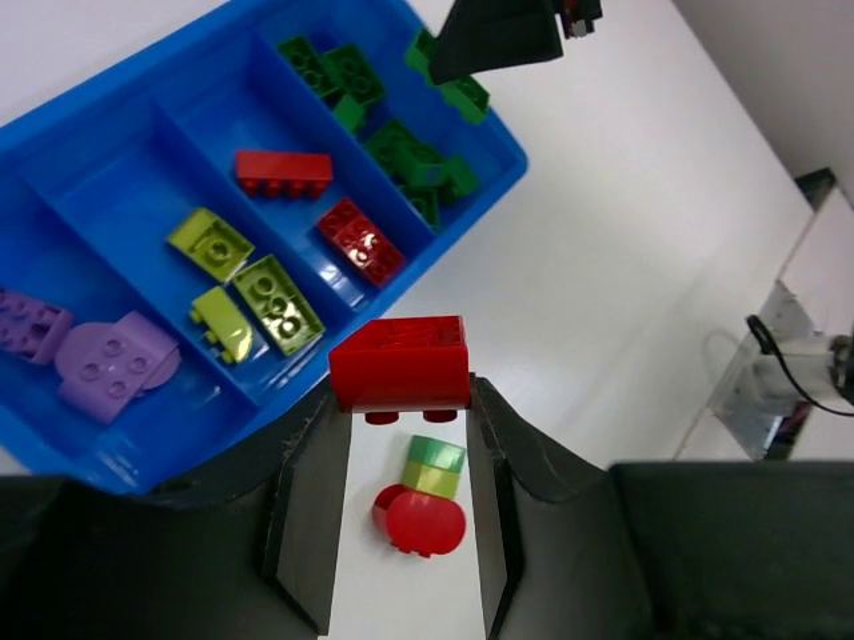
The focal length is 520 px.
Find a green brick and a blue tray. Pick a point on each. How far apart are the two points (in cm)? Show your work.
Green brick: pixel (264, 286), depth ≈ 35.2 cm
Blue tray: pixel (108, 166), depth ≈ 33.7 cm
Gap in the image plane ≈ 12.4 cm
Depth gap = 35.2 - 33.7 = 1.5 cm
Total distance = sqrt(gap in the image plane^2 + depth gap^2) = sqrt(12.4^2 + 1.5^2) = 12.5 cm
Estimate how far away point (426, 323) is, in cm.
15.6
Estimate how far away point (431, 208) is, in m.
0.410
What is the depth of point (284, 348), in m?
0.344
